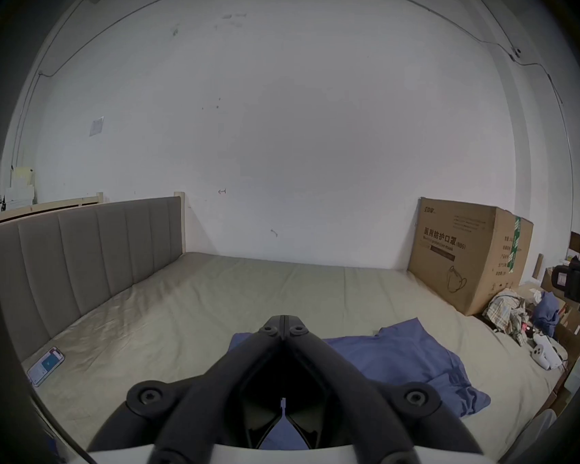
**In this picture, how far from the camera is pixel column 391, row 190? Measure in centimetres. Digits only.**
108.4

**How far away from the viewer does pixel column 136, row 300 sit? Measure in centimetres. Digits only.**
54.0

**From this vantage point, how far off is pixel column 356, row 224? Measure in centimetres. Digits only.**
112.9

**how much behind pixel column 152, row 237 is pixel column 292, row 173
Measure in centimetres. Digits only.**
28.8

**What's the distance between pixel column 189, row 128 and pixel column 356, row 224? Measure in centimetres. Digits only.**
122.1

